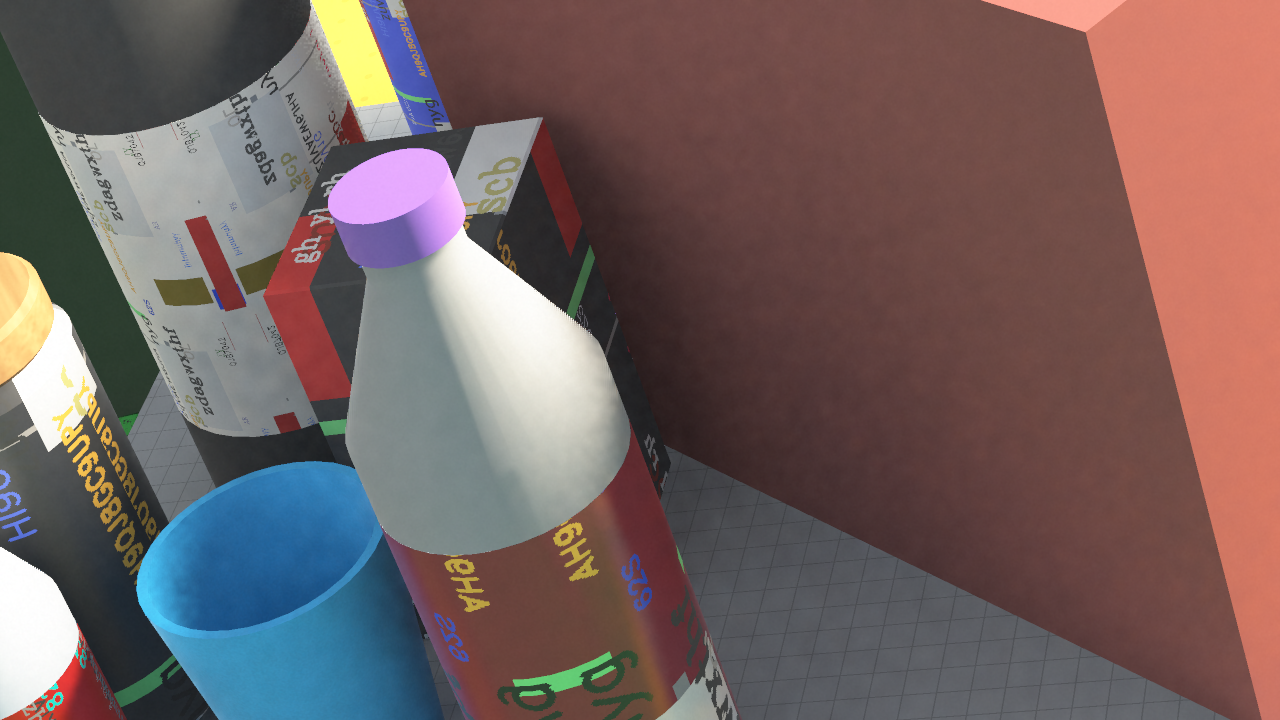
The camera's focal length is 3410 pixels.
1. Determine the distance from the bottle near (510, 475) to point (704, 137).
around 14.7 centimeters
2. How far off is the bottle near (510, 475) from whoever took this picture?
around 81.4 centimeters
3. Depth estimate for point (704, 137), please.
around 92.2 centimeters
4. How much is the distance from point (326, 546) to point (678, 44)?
around 17.6 centimeters
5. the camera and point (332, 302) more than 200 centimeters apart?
nope
